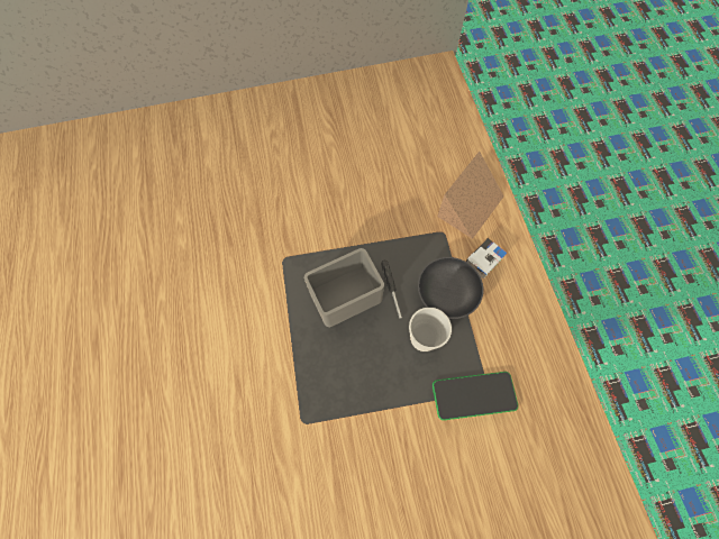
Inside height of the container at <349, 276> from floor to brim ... 8 cm
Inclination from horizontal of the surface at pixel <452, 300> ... 0 degrees
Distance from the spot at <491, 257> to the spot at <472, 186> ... 15 cm
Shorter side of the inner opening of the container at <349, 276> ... 8 cm
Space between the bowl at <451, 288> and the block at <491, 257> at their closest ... 1 cm
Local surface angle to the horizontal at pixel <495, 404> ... 0 degrees
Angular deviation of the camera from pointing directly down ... 21 degrees
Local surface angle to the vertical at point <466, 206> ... 45 degrees
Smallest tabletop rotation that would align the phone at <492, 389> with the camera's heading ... 85 degrees
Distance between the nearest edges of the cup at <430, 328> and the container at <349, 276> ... 7 cm
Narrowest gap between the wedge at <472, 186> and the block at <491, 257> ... 2 cm
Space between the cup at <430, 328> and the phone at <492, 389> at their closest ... 5 cm
